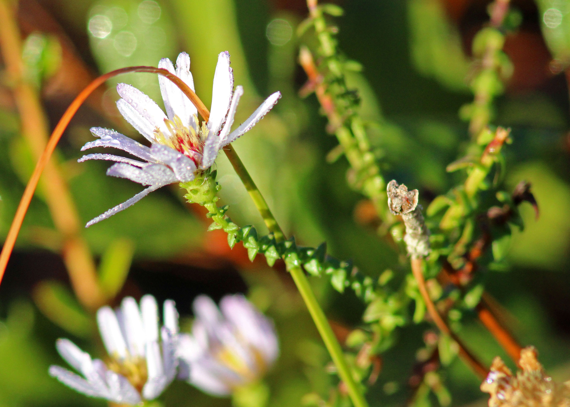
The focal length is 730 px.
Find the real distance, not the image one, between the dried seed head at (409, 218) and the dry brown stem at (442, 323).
1.8 centimeters
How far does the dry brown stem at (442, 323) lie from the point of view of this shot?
7.0 centimeters
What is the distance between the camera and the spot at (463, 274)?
7.1 centimeters
